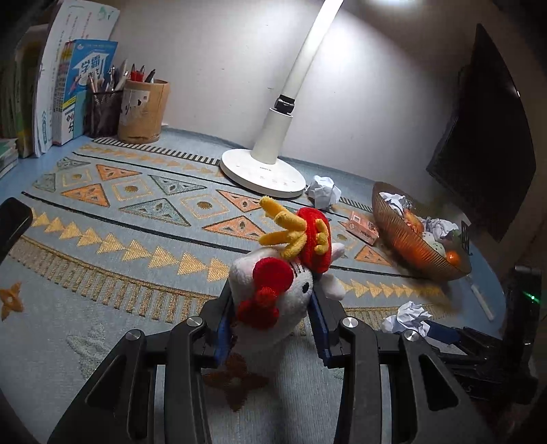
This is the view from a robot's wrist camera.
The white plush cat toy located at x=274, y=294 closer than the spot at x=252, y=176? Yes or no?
yes
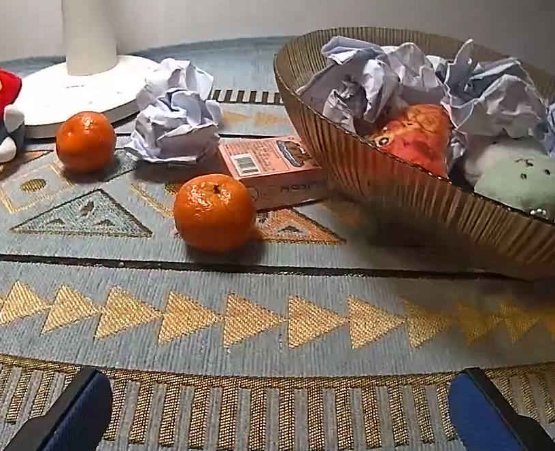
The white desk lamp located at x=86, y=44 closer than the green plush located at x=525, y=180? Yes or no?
no
